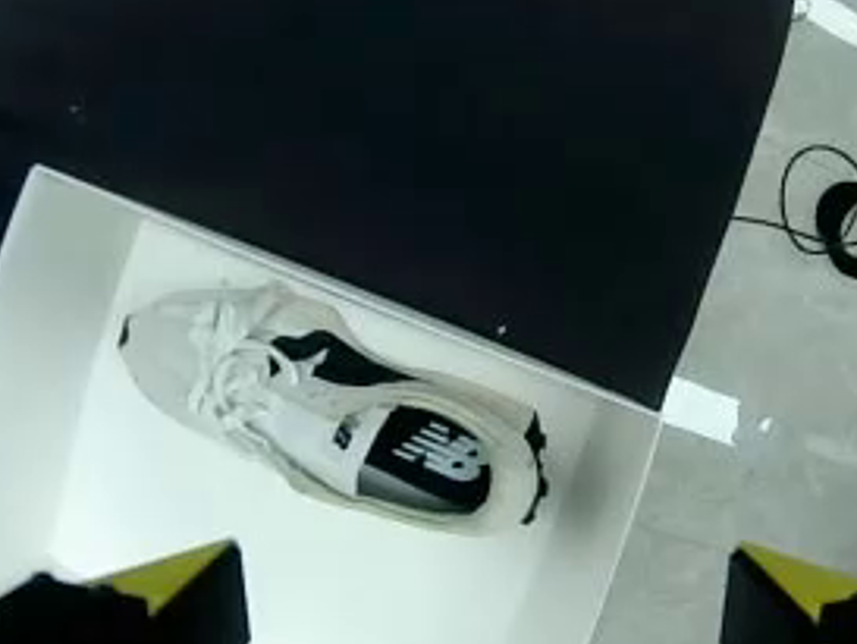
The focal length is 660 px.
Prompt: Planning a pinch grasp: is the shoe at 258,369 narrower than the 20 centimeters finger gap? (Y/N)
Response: Y

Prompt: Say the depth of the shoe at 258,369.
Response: 0.373 meters

